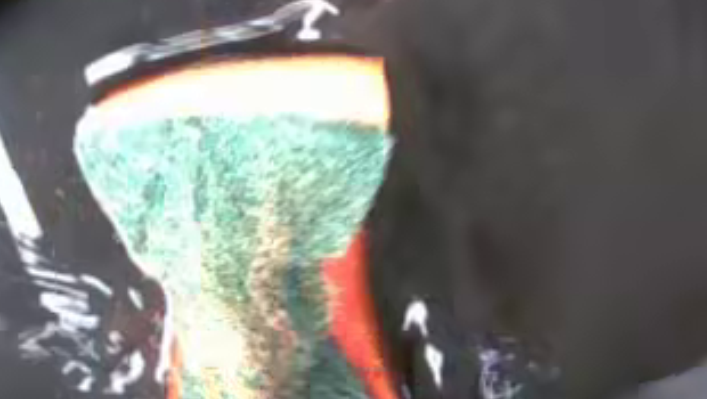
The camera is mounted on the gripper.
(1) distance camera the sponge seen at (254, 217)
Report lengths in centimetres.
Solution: 12.0 centimetres
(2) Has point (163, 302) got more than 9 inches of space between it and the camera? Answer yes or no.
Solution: no
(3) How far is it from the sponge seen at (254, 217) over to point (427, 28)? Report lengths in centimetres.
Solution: 5.5 centimetres
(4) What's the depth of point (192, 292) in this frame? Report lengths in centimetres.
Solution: 12.3 centimetres
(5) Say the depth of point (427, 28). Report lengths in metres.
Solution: 0.148 metres
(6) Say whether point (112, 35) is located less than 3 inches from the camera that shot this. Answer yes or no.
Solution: no
